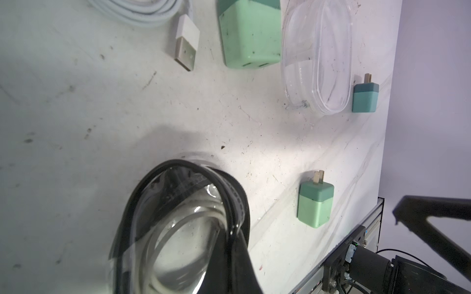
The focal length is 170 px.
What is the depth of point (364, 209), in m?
0.411
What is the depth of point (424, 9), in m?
0.451
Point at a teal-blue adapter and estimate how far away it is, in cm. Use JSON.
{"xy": [364, 98], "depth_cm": 28.0}
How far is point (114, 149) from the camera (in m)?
0.089
